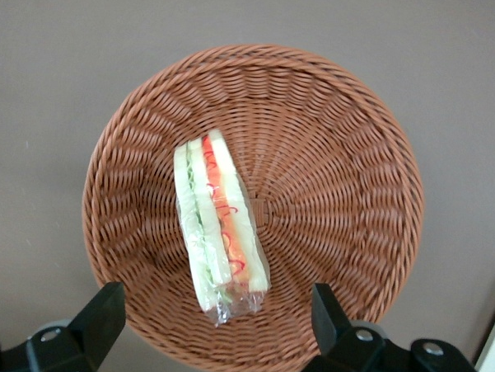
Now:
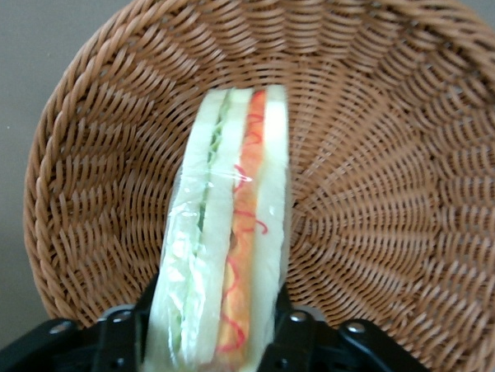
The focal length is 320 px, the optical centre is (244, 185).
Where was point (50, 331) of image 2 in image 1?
on the gripper
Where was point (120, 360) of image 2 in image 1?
on the gripper
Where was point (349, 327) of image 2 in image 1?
on the gripper
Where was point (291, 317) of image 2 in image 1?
on the gripper
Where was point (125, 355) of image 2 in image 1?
on the gripper
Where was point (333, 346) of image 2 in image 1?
on the gripper
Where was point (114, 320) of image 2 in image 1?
on the gripper
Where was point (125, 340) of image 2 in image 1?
on the gripper
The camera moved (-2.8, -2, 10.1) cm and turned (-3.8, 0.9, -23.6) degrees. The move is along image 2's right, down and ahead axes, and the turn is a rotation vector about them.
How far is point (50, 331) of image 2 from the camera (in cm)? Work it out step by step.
Match in image 1: it moves with the camera, so can't triangulate
Estimated depth ≈ 10.4 cm
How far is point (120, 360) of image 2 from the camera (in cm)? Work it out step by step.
Match in image 1: it moves with the camera, so can't triangulate
Estimated depth ≈ 8.7 cm
